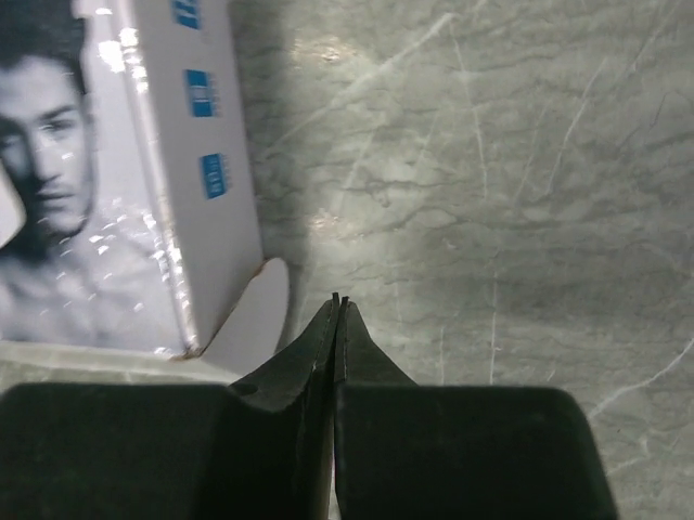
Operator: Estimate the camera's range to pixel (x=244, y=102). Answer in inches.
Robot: 7.2 inches
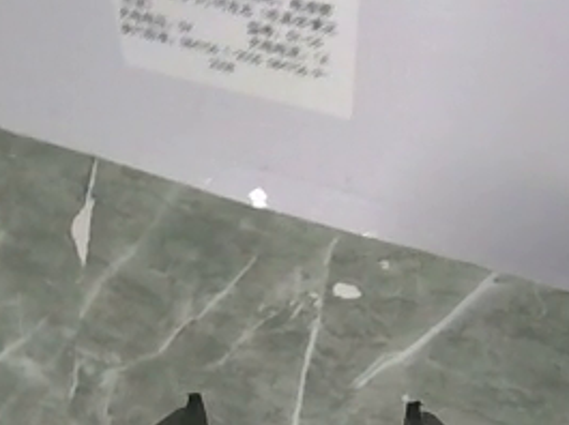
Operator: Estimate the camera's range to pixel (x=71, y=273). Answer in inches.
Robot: 11.0 inches
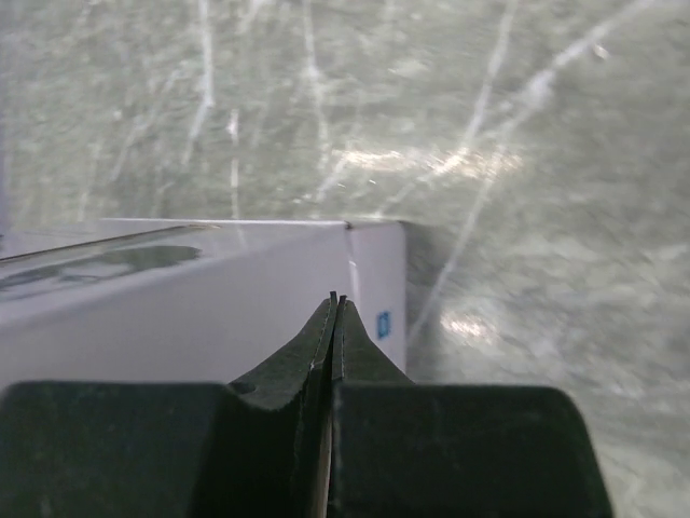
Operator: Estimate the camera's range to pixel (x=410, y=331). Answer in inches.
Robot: 11.0 inches
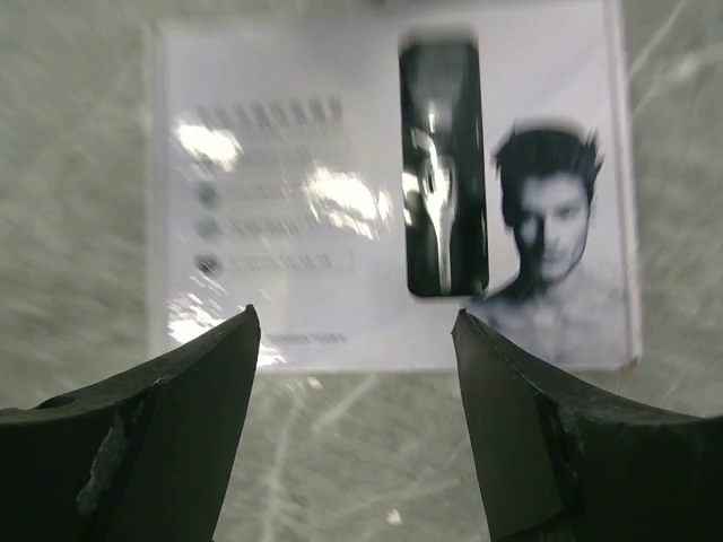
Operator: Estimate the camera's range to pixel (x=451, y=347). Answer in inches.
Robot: 9.6 inches
